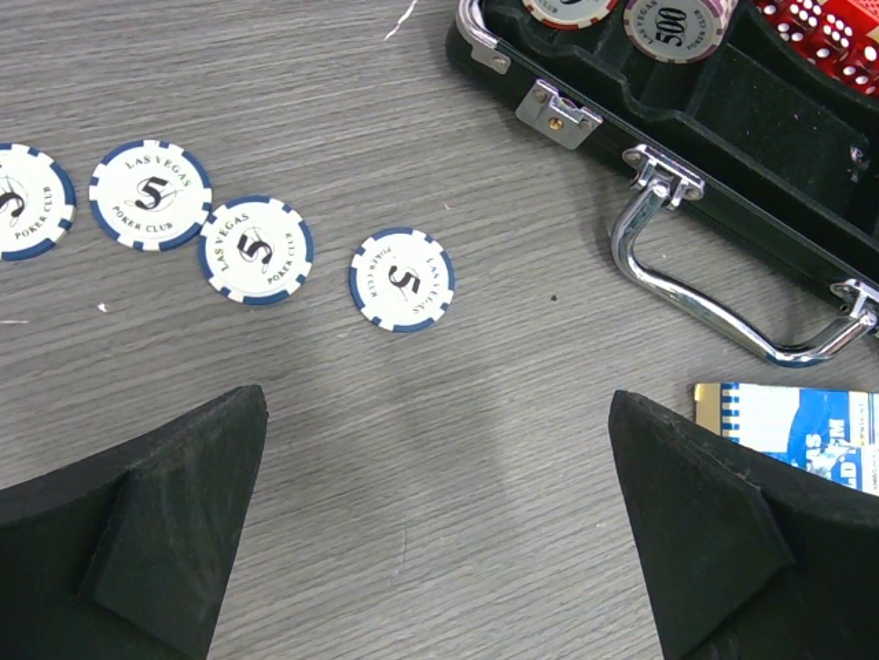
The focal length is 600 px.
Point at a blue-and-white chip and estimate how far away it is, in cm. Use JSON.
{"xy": [3, 189], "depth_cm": 19.6}
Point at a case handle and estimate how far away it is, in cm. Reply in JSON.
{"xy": [666, 184], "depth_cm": 22.5}
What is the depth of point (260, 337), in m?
0.21
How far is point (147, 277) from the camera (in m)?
0.21
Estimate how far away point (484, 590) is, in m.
0.22
